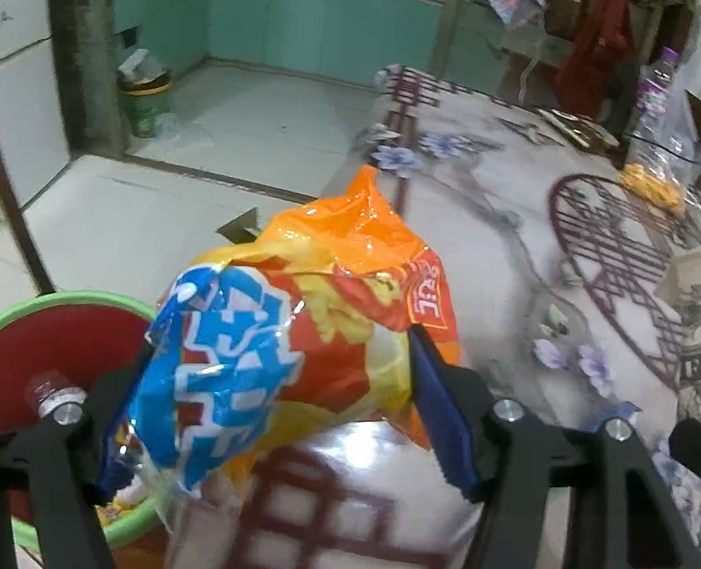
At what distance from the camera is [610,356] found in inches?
12.19

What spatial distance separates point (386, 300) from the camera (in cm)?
10.7

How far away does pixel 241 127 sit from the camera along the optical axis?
1.90m

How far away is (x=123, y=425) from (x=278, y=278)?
5.1 cm

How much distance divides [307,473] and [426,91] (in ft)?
2.09

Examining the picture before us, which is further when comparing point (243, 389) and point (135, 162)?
point (135, 162)

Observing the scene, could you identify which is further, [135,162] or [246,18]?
[246,18]

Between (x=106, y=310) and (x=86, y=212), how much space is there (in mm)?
1253

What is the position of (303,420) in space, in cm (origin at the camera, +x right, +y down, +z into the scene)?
(-1.1, 3.5, 9.8)

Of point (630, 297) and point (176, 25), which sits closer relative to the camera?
point (630, 297)

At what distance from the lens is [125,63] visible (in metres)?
1.45

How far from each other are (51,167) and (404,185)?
64.54 inches

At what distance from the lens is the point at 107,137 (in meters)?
1.49

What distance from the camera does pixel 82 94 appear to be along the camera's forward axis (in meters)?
1.34

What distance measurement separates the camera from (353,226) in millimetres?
141

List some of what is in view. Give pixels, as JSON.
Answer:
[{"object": "clear plastic bottle", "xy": [50, 394]}]

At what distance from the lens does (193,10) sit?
6.499ft

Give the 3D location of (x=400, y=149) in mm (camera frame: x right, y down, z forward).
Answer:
(63, -161, 470)
